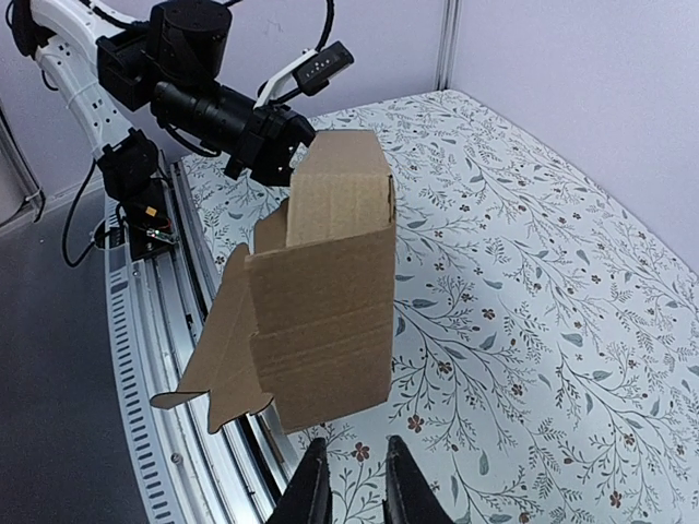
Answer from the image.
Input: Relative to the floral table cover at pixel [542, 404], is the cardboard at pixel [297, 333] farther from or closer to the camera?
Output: closer
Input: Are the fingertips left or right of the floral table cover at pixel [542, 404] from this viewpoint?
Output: left
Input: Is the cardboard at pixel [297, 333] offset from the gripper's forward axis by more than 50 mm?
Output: nope
